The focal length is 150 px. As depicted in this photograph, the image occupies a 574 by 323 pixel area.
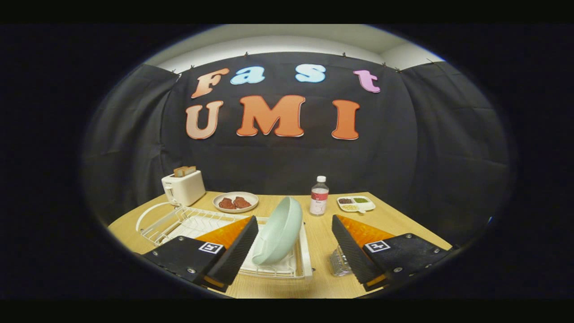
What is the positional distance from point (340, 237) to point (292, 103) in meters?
0.690

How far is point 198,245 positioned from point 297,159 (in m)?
0.660

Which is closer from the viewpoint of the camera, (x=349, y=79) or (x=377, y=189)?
(x=349, y=79)

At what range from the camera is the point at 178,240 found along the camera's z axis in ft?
0.212

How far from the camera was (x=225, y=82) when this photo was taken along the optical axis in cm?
62.6

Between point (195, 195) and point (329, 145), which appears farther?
point (329, 145)

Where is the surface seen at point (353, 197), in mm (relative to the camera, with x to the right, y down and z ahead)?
(302, 163, 637)

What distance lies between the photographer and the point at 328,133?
2.231 feet

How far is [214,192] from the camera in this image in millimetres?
685

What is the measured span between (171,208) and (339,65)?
115.9 centimetres

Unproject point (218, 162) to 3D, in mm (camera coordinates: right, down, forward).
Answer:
(-381, -31, 722)

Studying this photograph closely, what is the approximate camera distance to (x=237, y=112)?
2.181 feet

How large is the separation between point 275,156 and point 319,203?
34.6cm

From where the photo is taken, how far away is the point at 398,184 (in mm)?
726

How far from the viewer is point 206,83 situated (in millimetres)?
625

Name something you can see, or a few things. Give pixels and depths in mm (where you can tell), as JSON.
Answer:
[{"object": "wire basket", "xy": [339, 263]}, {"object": "rack", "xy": [197, 224], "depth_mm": 377}, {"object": "wooden table", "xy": [323, 237], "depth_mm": 371}]

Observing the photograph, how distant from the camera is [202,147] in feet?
2.321
